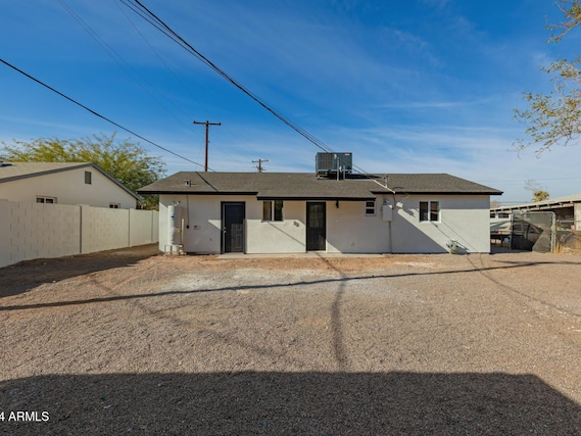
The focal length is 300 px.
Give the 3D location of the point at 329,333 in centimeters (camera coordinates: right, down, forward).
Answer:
(55, 163, 428)

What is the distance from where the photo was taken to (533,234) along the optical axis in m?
14.6

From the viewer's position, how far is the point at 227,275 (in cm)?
870

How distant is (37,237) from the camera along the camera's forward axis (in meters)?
10.9

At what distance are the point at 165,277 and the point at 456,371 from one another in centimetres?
731

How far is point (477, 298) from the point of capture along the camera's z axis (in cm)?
607

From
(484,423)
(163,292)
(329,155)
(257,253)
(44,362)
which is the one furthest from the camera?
(329,155)

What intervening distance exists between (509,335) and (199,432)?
4137 millimetres

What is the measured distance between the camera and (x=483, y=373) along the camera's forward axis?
3.11m

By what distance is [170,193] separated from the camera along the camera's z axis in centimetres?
1309

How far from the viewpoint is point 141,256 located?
12728 mm

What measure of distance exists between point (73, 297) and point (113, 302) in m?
1.05

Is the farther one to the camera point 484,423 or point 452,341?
point 452,341

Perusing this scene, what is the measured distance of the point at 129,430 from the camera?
2.35m

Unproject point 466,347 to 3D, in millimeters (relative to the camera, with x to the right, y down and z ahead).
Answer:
(2217, 1636, 3744)

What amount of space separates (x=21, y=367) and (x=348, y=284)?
19.4 feet

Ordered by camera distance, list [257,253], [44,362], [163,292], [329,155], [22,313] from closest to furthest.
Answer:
1. [44,362]
2. [22,313]
3. [163,292]
4. [257,253]
5. [329,155]

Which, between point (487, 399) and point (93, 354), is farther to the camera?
point (93, 354)

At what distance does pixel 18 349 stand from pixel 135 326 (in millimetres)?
1255

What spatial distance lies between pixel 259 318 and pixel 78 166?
16.1 metres

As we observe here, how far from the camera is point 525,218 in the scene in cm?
1507

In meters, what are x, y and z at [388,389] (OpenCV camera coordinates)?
(0.93, 1.62, 2.84)

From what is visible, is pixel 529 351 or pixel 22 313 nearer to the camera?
pixel 529 351
